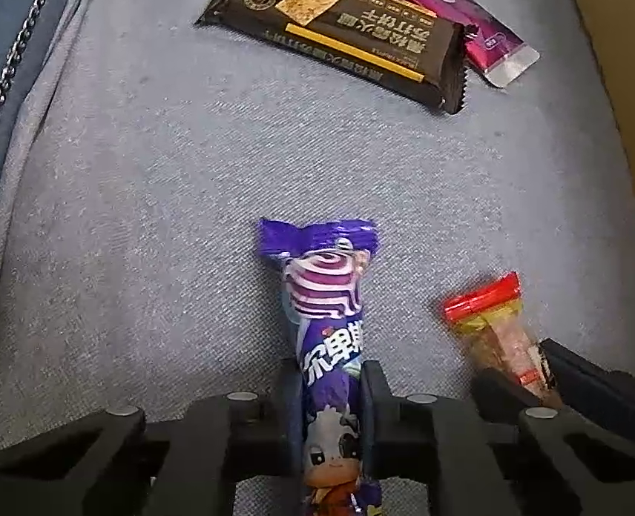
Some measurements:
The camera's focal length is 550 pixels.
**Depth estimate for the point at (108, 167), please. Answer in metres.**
roughly 0.193 metres

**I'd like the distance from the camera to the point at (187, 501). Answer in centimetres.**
roughly 6.7 centimetres

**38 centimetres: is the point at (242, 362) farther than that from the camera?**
no

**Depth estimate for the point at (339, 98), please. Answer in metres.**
roughly 0.223 metres

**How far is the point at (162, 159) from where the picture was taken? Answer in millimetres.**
roughly 200 millimetres

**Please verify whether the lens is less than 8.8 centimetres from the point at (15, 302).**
no

